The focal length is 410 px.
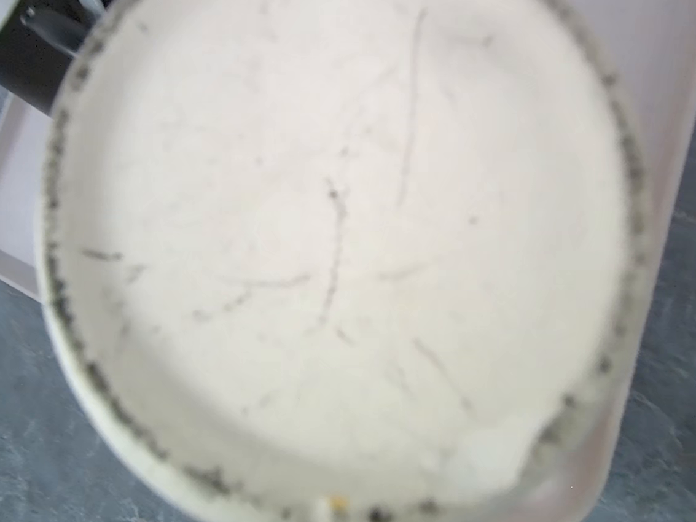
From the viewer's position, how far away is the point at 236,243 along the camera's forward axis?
6.0 centimetres

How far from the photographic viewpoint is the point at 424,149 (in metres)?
0.06

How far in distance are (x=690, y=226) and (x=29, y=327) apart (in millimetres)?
327

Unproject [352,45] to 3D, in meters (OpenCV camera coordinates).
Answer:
(0.000, -0.031, 0.063)

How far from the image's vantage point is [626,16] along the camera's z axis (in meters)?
0.15

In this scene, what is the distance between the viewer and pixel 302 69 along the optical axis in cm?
6.3

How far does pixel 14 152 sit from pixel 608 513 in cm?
38.1

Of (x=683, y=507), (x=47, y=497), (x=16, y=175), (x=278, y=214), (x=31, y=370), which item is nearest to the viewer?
(x=278, y=214)

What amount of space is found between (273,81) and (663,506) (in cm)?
15.3

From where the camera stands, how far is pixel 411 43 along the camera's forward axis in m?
0.06

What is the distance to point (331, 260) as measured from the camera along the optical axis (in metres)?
0.06

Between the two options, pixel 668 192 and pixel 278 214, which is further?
pixel 668 192

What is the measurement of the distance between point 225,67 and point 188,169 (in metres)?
0.02

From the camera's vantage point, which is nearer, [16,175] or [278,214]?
[278,214]

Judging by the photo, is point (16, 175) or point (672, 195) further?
point (16, 175)

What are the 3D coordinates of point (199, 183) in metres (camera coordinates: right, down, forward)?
(-0.023, -0.011, 0.061)

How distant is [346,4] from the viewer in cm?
6.3

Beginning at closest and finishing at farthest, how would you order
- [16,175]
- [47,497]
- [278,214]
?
[278,214], [47,497], [16,175]

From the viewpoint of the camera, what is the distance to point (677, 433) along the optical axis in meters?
0.13

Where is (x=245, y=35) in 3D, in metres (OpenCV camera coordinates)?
(-0.016, -0.033, 0.063)

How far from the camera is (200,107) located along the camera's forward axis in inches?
2.45

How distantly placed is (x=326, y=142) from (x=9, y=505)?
285mm
